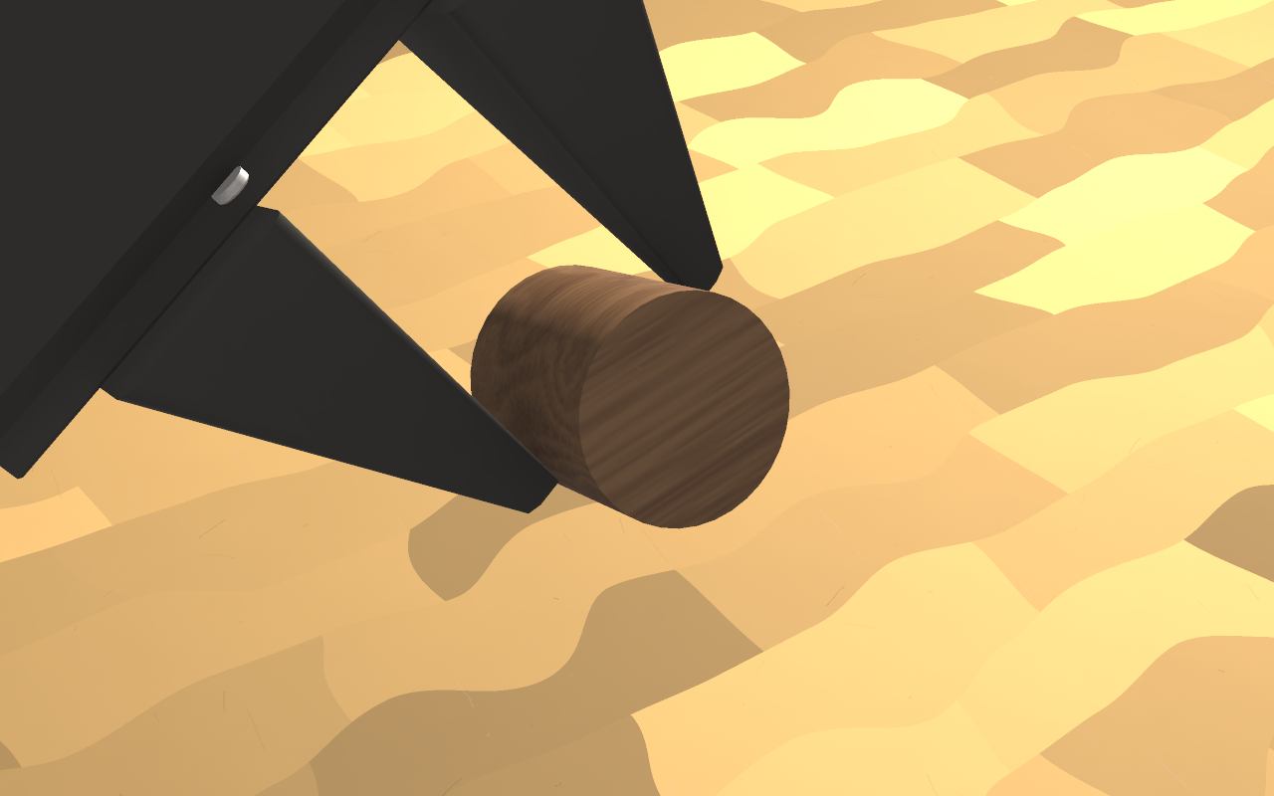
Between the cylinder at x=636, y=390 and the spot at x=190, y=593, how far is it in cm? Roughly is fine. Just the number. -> 57
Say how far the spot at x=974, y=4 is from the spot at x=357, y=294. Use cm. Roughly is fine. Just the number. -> 121
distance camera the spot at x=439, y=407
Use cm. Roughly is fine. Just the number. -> 23
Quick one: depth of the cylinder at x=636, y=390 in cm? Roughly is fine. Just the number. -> 23
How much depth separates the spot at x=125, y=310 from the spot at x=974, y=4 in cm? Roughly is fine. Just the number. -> 114
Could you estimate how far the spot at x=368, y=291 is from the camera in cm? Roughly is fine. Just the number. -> 98
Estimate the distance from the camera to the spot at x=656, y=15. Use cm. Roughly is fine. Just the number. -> 132
